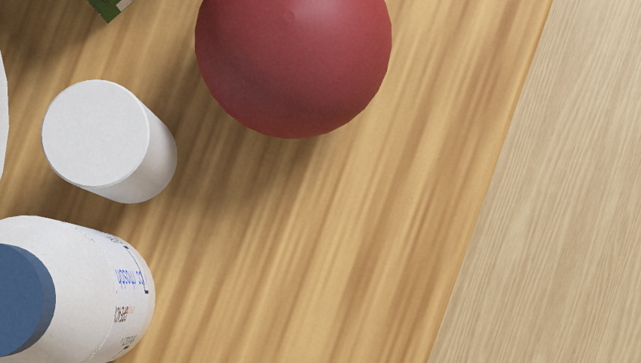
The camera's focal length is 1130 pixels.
spatial distance the cylinder at 108,142 to the surface at 478,232: 0.905m
depth to the ball at 293,61: 0.351m
the surface at 79,108 z distance from camera: 0.353m
the ball at 293,61 to the surface at 79,108 dist: 0.068m
sensor-to-cylinder at 108,142 distance: 0.352m
